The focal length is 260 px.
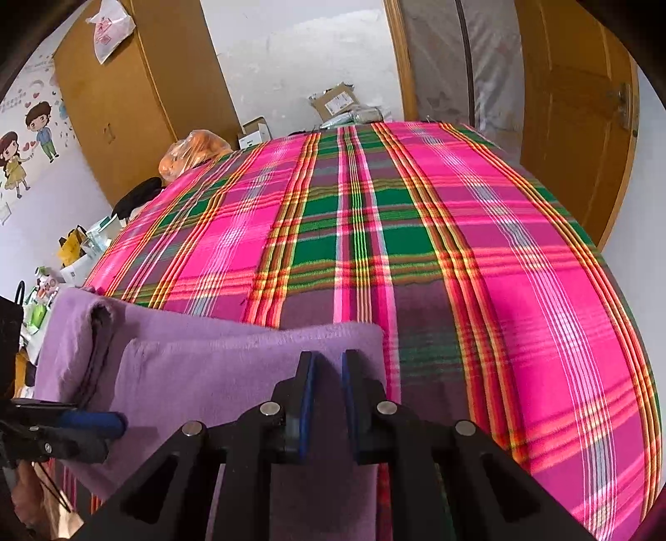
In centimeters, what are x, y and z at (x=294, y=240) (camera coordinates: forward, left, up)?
(22.7, 3.2, 4.7)

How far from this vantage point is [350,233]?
0.712ft

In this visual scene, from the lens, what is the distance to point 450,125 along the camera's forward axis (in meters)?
0.422

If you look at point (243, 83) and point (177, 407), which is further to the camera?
point (243, 83)

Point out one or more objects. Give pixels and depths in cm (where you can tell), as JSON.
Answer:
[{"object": "purple garment", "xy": [208, 366], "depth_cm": 12.7}, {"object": "wooden door", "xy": [575, 125]}, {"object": "orange bag", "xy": [196, 150], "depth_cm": 70.0}, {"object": "wooden wardrobe", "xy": [125, 104]}]

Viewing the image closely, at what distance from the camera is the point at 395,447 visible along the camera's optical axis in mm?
63

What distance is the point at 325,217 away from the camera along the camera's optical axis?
0.242 m

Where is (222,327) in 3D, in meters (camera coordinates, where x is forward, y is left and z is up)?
(0.153, 0.069, -0.023)

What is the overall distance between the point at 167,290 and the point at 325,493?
0.764 ft

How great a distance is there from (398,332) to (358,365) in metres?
0.049

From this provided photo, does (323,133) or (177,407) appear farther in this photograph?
(323,133)

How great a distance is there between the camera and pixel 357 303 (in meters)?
0.166

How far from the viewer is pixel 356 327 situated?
0.129 m

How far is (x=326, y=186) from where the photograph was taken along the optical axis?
0.289 meters

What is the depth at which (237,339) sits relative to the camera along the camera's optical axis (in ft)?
0.439

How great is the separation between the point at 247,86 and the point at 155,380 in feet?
5.151

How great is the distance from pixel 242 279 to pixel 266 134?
4.566 feet

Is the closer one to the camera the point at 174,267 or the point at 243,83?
the point at 174,267
